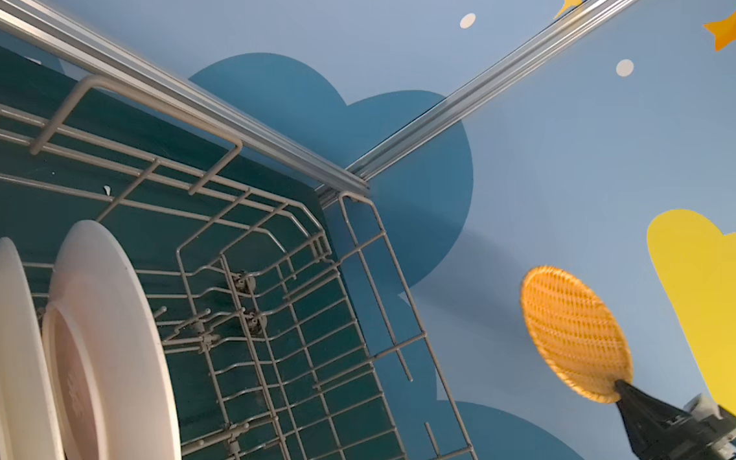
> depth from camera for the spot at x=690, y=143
71.3 cm
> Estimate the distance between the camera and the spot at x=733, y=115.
69.5 cm
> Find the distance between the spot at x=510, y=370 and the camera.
77.9 cm
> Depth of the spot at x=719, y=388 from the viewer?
64.3 cm
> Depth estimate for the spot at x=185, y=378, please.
44.7 cm
